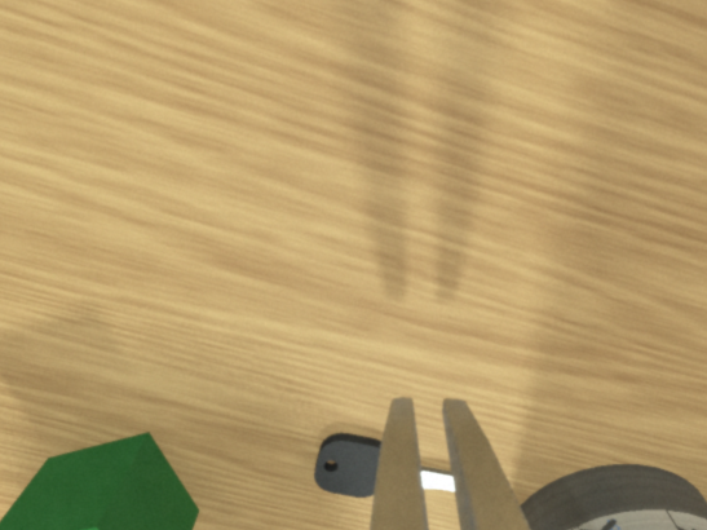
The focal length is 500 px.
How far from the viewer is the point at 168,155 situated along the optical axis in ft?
0.34

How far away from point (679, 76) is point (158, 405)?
0.14 m

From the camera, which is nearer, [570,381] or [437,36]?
[437,36]

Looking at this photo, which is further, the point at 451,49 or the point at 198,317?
the point at 198,317

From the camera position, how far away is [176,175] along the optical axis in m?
0.11

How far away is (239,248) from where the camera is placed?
0.11 meters

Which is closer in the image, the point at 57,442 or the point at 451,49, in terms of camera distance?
the point at 451,49

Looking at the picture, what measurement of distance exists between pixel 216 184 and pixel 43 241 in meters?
0.04

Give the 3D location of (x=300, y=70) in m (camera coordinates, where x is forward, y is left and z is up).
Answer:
(0.098, 0.010, 0.037)

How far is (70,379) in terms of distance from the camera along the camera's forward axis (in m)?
0.13

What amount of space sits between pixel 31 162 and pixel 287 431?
0.284ft

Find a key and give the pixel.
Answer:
[361, 467]

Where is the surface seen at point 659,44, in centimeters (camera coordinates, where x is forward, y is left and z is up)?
(9.4, -5.7, 4.1)

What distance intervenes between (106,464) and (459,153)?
114 mm

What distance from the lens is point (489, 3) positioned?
9.2 cm

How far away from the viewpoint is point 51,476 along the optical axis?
0.13m

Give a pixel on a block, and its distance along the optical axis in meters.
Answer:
[96, 520], 0.110 meters

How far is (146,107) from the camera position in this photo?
10.1 centimetres

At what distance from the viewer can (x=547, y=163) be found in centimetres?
10.3
